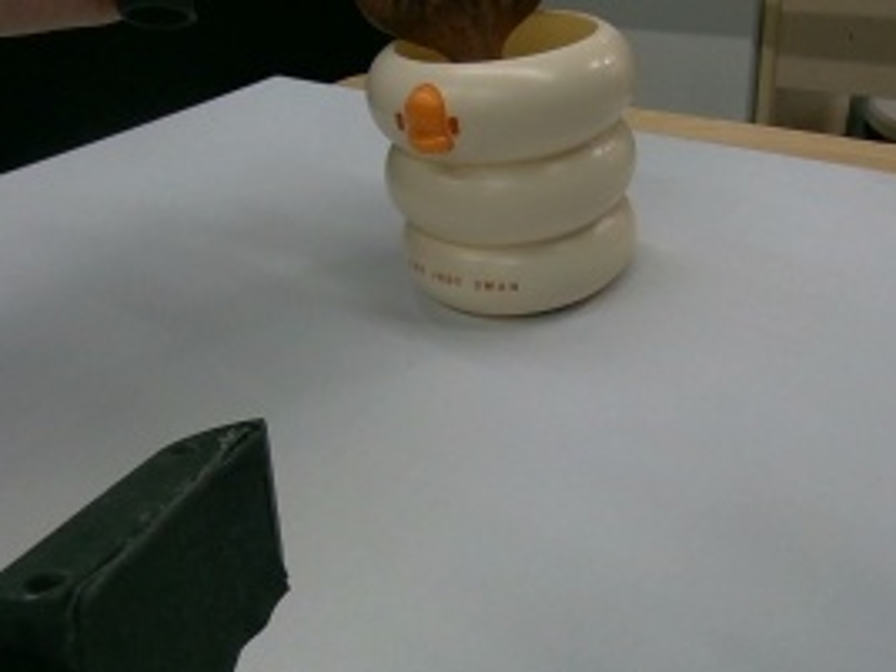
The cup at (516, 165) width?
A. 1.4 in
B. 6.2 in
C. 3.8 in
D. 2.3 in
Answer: C
